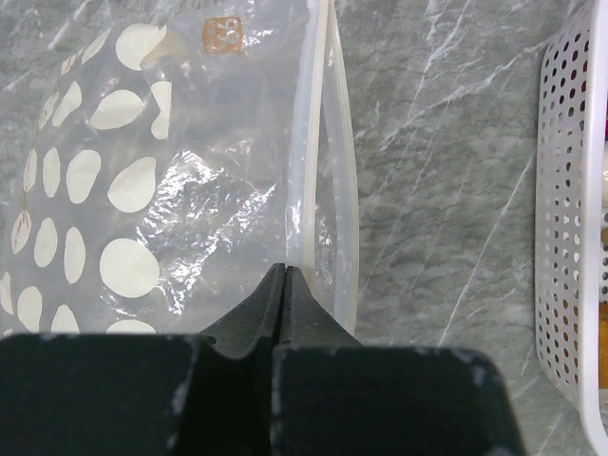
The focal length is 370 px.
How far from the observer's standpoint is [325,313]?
96mm

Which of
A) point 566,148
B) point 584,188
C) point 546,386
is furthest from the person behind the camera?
point 546,386

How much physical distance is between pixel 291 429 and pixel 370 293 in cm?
27.9

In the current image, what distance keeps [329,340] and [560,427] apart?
35.5cm

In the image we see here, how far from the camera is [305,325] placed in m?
0.086

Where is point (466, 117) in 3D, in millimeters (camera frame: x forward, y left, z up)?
(288, -128, 88)

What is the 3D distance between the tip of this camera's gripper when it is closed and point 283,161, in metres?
0.085

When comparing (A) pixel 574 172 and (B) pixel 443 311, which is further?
(B) pixel 443 311

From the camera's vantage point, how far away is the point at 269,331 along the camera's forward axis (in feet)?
0.271

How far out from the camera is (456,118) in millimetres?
288

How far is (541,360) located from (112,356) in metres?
0.350

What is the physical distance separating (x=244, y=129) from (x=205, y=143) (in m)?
0.024

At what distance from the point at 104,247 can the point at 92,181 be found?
4.0 centimetres

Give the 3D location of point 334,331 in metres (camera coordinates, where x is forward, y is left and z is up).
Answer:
(0.083, -0.007, -0.023)

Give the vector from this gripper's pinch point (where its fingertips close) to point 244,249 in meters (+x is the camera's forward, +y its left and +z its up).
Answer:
(0.064, 0.027, 0.007)

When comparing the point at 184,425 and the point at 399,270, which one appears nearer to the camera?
the point at 184,425

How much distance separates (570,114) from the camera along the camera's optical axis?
0.231 meters

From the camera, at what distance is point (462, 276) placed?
0.301 metres

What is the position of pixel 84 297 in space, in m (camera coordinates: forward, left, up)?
(0.221, 0.131, -0.040)

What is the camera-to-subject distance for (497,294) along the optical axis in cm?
30.3

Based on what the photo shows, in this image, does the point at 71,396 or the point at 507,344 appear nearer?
the point at 71,396

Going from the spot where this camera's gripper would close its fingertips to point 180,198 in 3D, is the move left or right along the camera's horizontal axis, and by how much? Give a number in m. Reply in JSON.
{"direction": "left", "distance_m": 0.065}

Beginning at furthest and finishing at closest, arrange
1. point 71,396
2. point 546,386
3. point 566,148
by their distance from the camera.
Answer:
point 546,386
point 566,148
point 71,396

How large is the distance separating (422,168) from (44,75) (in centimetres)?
29.6

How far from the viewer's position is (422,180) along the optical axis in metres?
0.292

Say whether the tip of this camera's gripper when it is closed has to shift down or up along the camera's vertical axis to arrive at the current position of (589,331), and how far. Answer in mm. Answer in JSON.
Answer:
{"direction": "down", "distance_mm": 42}

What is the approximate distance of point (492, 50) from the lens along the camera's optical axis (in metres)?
0.283
